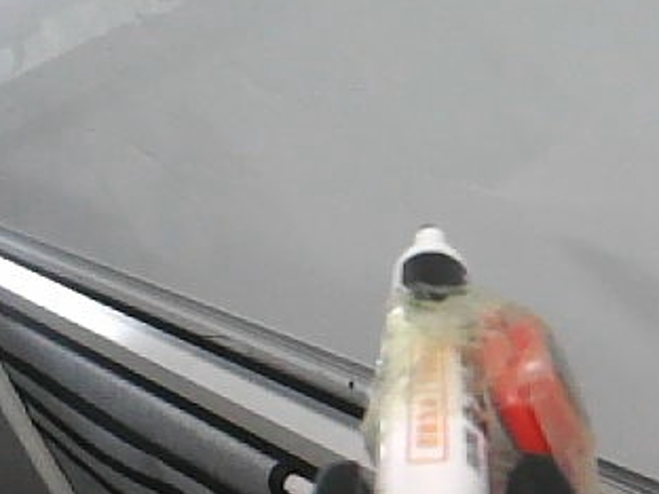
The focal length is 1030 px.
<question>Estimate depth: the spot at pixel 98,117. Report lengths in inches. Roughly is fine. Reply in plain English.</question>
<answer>The distance between the lens and the spot at pixel 98,117 is 18 inches.</answer>
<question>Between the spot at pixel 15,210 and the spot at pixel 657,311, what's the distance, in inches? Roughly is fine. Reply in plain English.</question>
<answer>Between the spot at pixel 15,210 and the spot at pixel 657,311, the distance is 18 inches.</answer>
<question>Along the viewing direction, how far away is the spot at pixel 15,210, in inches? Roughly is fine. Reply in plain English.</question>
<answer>The image puts the spot at pixel 15,210 at a depth of 24 inches.</answer>
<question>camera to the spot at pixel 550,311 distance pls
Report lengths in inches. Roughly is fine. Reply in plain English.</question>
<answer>The estimated depth of the spot at pixel 550,311 from the camera is 11 inches.</answer>
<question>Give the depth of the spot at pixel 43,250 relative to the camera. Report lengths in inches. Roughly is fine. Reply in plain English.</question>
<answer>Along the camera's viewing axis, the spot at pixel 43,250 is 24 inches out.</answer>
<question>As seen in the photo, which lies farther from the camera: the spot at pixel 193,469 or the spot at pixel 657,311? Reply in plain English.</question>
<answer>Of the spot at pixel 193,469 and the spot at pixel 657,311, the one farther from the camera is the spot at pixel 193,469.</answer>
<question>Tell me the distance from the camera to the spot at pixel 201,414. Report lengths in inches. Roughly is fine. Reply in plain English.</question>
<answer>From where the picture was taken, the spot at pixel 201,414 is about 23 inches away.</answer>
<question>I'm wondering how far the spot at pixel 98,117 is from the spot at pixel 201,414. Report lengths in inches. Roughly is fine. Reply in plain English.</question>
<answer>A string stretched from the spot at pixel 201,414 to the spot at pixel 98,117 would measure 8 inches.</answer>
